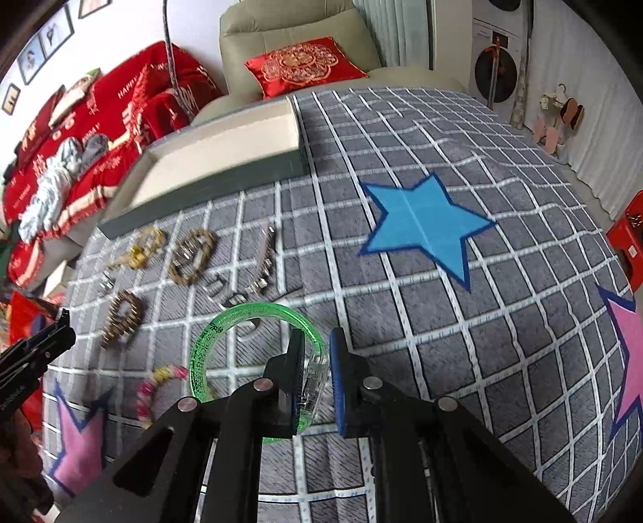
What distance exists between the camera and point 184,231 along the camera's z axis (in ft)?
0.76

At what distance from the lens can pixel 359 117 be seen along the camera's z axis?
0.31 m

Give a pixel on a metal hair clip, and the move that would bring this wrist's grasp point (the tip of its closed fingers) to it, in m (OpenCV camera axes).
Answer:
(263, 261), offset (-0.042, -0.047, 0.062)

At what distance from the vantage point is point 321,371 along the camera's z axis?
0.12 m

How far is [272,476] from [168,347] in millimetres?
122

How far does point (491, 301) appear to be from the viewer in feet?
0.47

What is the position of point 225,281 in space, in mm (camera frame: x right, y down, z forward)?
(-71, 5, 188)

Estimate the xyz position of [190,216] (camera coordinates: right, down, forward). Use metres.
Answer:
(-0.137, -0.064, 0.243)

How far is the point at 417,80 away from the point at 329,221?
2.787 ft

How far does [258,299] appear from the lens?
175 millimetres

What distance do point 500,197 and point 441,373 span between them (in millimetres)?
193

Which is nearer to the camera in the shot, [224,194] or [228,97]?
[224,194]

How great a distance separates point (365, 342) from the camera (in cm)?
14.6

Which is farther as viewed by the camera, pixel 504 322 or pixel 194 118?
pixel 194 118

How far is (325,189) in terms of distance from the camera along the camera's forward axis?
0.23m

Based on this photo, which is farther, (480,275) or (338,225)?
(338,225)

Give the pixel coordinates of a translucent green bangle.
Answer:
[209, 346]

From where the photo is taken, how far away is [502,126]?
0.28 m

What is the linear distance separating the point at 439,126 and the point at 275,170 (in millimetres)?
255
